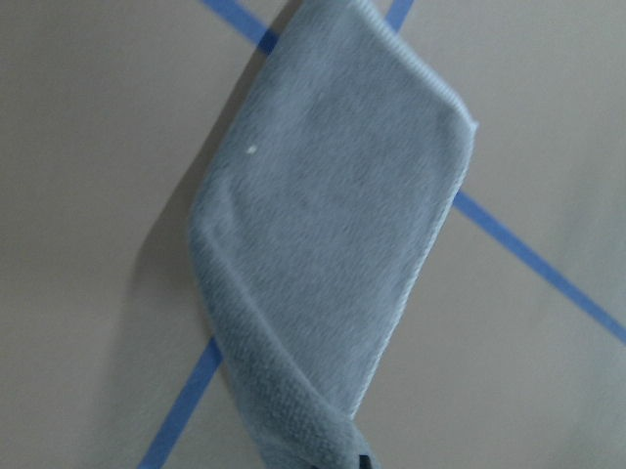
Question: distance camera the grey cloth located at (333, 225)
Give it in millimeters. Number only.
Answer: 224

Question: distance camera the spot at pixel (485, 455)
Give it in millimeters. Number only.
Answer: 297

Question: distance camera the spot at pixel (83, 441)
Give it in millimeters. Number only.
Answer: 187

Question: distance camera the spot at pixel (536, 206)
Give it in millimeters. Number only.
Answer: 292

